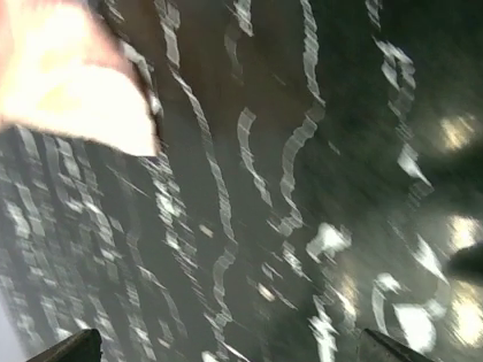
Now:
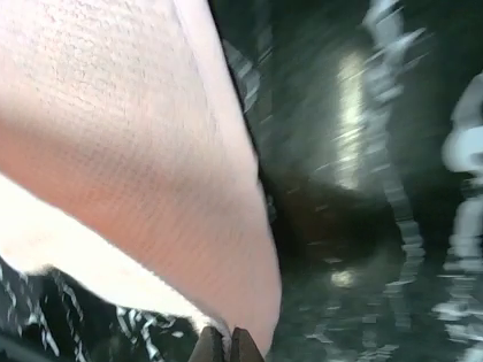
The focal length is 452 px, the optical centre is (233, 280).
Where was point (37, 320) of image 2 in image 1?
out of view
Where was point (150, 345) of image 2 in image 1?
out of view
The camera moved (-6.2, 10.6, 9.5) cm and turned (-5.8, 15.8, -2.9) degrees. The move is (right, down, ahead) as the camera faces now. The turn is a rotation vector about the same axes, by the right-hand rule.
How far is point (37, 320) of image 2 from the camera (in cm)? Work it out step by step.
Match in image 1: out of view, so can't triangulate
Depth ≈ 35.1 cm
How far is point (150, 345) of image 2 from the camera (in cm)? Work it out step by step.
Match in image 1: out of view, so can't triangulate
Depth ≈ 27.8 cm
